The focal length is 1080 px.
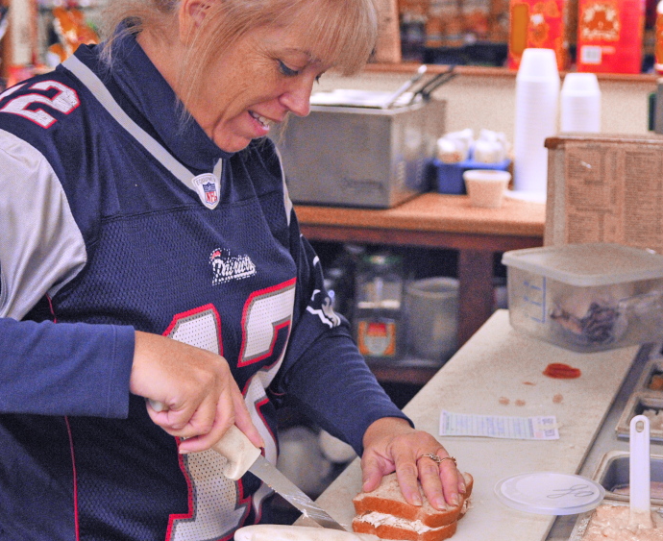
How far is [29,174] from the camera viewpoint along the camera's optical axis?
131 centimetres

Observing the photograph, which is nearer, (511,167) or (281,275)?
(281,275)

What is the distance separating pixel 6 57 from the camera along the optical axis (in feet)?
24.7

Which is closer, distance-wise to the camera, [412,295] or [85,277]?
[85,277]

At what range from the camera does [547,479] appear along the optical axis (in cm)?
167

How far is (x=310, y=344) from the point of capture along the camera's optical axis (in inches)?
70.7

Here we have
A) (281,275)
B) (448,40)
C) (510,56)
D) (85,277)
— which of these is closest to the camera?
(85,277)

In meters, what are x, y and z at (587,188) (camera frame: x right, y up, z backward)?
(0.60, 0.19, -2.53)

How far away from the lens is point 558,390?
7.01 ft

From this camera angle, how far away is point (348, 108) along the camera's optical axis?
3.39 meters

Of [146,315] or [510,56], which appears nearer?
[146,315]

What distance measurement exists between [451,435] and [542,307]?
64 cm

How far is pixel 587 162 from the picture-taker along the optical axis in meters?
2.51

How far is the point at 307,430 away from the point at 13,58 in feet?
17.2

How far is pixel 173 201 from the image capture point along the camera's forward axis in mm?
1487

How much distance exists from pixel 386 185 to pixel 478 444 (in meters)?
1.65

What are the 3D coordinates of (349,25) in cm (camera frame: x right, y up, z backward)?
(2, 33, -143)

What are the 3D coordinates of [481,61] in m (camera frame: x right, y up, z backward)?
(0.71, 0.98, -5.05)

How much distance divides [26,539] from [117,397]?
0.38 metres

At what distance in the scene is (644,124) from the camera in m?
3.98

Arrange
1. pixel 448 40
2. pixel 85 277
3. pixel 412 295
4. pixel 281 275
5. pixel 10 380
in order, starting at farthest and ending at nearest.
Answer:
pixel 448 40 → pixel 412 295 → pixel 281 275 → pixel 85 277 → pixel 10 380

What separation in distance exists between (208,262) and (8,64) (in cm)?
652

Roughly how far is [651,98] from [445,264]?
3.39 feet
